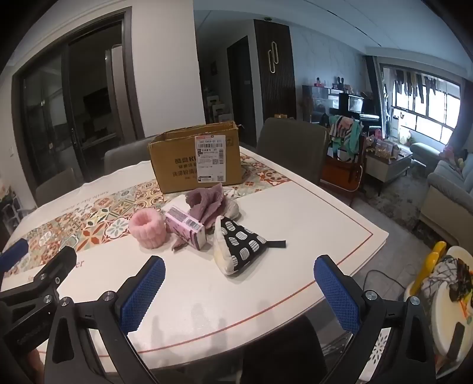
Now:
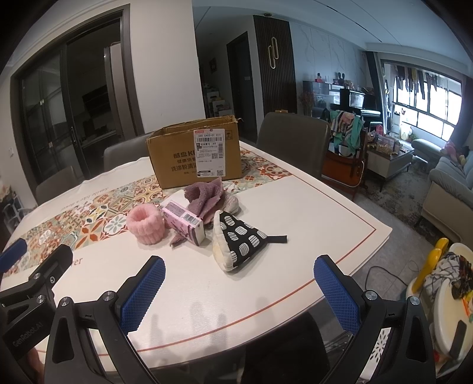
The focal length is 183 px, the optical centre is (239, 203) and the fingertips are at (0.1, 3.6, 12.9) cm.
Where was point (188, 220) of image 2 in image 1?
[190, 225]
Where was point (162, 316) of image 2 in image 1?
[163, 317]
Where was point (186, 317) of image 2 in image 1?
[187, 319]
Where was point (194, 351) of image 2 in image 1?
[195, 351]
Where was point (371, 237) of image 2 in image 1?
[368, 242]
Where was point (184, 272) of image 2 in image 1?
[186, 275]
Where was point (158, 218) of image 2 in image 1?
[160, 223]
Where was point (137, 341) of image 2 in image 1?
[139, 342]
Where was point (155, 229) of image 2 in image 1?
[157, 233]
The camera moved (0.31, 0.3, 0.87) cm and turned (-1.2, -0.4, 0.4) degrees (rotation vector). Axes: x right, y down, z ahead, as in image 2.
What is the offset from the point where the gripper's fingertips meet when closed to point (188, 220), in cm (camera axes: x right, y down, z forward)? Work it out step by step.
Same point in image 1: (190, 225)
Lens distortion: small
Corrected for the turn = (190, 225) rotated by (1.2, 0.4, -0.4) degrees = (192, 221)
Disparity in x = 192 - 188 = 4 px, too small to triangulate
Depth by eye: about 26.4 cm
Right of the camera: about -7.6 cm
Down from the camera: about 2.5 cm
From the fingertips = (right, down, depth) - fingertips = (-7.6, 2.5, 26.4) - (0.1, 3.6, 12.9) = (-7.7, -1.1, 13.5) cm
Is that point where the fingertips would close? no
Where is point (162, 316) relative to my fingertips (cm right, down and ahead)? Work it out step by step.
Same point in image 1: (163, 317)
Lens distortion: too large to triangulate
Depth by eye: about 19.0 cm
Right of the camera: about -10.1 cm
Down from the camera: about 14.7 cm
From the fingertips = (right, down, depth) - fingertips = (-10.1, 14.7, 19.0) - (0.1, 3.6, 12.9) = (-10.2, 11.1, 6.1) cm
Is that point where the fingertips would close? no
